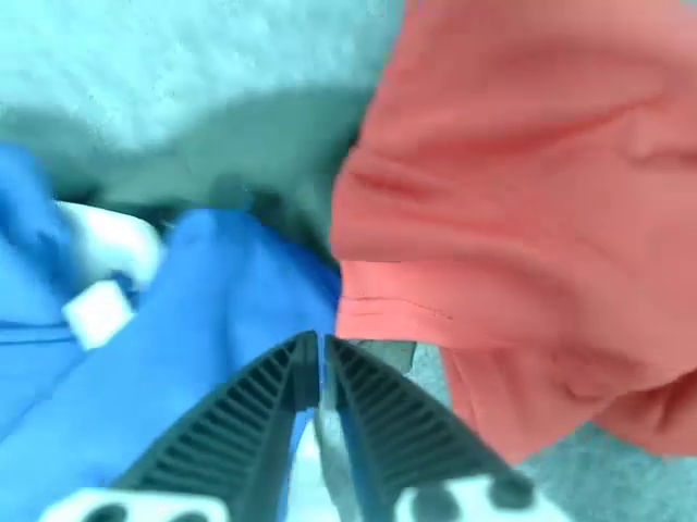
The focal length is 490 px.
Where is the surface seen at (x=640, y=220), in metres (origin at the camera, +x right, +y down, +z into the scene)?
(0.086, -0.012, 0.144)

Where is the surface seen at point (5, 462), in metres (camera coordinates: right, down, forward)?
(-0.098, 0.058, 0.141)

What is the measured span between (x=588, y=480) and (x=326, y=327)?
137 mm

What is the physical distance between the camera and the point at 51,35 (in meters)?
0.190

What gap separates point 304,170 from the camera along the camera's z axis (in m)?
0.183

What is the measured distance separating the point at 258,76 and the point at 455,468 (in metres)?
0.157

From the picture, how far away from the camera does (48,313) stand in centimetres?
15.2

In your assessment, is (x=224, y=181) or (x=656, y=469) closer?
(x=224, y=181)

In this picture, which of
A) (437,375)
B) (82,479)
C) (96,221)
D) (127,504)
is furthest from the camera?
(437,375)

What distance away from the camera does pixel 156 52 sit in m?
0.189

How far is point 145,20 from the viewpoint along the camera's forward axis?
18.7 centimetres

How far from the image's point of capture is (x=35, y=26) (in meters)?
0.190

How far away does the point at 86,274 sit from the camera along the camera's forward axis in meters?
0.172

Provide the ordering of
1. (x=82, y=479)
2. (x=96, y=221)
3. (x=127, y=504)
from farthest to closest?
1. (x=96, y=221)
2. (x=82, y=479)
3. (x=127, y=504)

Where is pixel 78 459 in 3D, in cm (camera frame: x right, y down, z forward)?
(-7.8, 5.8, 14.4)

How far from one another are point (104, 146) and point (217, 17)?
0.217 ft

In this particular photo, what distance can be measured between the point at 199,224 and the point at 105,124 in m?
0.068

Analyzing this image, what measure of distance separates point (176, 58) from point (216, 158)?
42 millimetres

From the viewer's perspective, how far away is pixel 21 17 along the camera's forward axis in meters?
0.190

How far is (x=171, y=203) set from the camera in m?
0.187

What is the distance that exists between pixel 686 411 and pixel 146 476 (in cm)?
19.2

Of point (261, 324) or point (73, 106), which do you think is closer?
point (261, 324)

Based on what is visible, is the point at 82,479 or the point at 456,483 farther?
the point at 82,479
